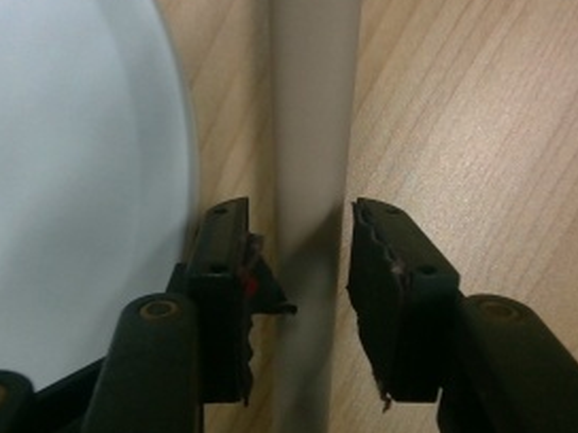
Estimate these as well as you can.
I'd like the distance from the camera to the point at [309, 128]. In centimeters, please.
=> 9.8 cm
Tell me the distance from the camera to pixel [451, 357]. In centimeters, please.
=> 7.2 cm
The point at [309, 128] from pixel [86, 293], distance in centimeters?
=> 6.8 cm
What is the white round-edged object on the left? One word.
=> Plate
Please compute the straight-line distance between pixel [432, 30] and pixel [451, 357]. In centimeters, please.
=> 9.2 cm
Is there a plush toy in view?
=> No, there isn't.
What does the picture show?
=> A black gripper's two jaws are on either side of a long pale bar on a wood-grain surface, with a white round-edged object at the left.
